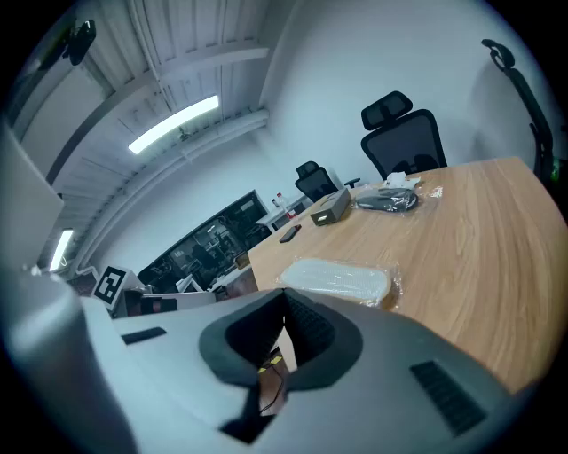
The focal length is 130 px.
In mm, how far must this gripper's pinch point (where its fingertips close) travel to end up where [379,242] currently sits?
306

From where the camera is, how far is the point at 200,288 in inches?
67.61

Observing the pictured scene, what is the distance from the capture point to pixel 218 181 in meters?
2.610

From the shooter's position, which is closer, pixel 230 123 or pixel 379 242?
pixel 379 242

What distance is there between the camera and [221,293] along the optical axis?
242.8cm

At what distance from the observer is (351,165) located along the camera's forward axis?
5.098ft

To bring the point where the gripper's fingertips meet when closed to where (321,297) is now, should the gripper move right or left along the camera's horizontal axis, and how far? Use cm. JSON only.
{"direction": "right", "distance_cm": 3.4}

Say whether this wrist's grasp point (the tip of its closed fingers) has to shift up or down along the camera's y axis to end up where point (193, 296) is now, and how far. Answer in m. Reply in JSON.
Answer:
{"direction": "down", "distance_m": 0.036}

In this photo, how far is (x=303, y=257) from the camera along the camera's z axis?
0.454 meters

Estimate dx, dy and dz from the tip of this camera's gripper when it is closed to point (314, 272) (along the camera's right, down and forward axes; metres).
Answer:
(0.079, 0.057, 0.191)

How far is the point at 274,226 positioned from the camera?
2143 mm

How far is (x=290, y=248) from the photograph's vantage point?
1.930 feet

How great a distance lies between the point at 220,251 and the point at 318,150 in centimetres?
273.4

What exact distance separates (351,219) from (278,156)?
8.890ft

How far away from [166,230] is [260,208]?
6.876ft

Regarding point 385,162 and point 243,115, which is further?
point 243,115

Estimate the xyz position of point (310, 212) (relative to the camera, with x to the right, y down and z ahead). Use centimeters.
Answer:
(19.0, -9.1, 94.1)

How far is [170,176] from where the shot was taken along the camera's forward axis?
224.9 cm

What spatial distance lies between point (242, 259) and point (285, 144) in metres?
2.541

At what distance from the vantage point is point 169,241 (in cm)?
231.0

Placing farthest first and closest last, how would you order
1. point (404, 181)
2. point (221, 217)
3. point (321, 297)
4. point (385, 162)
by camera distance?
point (221, 217) > point (385, 162) > point (404, 181) > point (321, 297)

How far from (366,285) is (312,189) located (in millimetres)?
1691

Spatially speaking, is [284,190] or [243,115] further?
[284,190]

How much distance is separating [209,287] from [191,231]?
1.210 metres

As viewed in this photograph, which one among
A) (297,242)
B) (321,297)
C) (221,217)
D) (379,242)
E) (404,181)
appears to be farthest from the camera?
(221,217)

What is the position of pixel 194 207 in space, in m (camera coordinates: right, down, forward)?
(-1.822, -0.372, 2.472)

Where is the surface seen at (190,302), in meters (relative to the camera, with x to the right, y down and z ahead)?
(-0.114, 0.095, 0.132)
